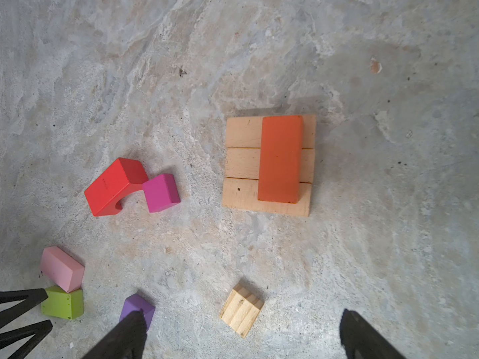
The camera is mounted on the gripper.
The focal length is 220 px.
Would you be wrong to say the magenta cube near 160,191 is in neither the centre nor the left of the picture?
yes
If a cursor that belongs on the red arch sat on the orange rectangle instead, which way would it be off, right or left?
right
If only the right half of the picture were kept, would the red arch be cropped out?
yes
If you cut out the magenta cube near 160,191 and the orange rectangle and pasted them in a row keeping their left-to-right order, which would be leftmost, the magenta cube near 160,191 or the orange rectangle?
the magenta cube
